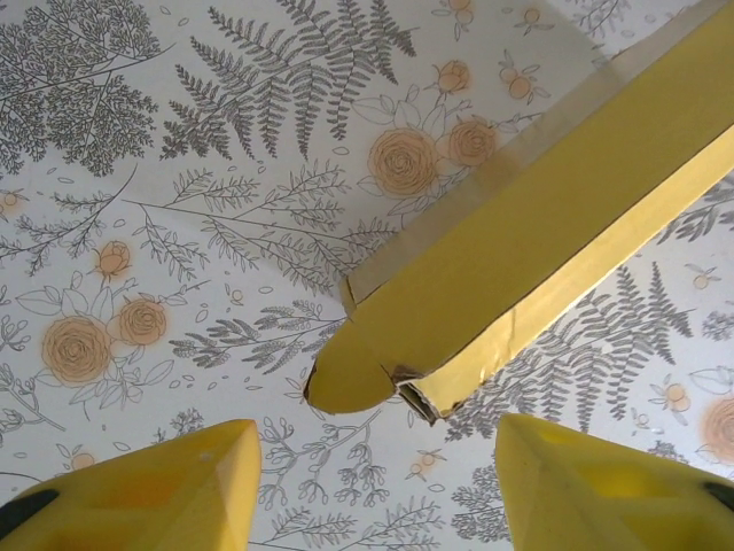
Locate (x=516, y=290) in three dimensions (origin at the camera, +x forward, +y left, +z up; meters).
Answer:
(0.110, -0.036, -0.004)

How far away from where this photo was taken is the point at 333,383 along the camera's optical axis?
0.122m

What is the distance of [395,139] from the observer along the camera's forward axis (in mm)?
257

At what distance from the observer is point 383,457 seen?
259 mm

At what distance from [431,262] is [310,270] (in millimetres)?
149

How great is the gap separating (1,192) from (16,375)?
10.6cm

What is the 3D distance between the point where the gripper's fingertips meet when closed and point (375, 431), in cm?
17.4

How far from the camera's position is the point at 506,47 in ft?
0.844

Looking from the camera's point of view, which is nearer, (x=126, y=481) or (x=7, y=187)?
(x=126, y=481)

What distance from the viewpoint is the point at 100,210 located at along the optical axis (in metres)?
0.254

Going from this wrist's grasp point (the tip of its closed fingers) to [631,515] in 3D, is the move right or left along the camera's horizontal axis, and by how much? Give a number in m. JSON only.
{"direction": "right", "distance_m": 0.032}

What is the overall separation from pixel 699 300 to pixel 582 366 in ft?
0.263

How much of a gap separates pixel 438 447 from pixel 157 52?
0.279m

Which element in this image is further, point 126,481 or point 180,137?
point 180,137

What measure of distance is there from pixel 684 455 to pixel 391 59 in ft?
0.949

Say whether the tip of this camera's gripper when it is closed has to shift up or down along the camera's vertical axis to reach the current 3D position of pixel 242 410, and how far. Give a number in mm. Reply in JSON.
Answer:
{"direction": "down", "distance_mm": 43}

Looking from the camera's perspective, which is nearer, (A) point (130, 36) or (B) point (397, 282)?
(B) point (397, 282)

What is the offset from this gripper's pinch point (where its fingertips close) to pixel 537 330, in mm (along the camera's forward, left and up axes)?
(36, -47, 19)

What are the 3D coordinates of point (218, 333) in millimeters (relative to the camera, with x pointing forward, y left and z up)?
(256, 88, -33)

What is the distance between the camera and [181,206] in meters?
0.255

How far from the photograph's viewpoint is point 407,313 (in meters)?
0.116

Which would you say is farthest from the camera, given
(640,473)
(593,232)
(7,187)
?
(7,187)

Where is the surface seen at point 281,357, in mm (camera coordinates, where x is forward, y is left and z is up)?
(257, 51, -47)

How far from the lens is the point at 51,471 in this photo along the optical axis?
0.256m

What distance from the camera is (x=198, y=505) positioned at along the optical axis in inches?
2.56

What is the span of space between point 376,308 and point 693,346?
0.240m

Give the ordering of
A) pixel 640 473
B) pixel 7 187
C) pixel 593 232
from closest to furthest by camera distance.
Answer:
pixel 640 473, pixel 593 232, pixel 7 187
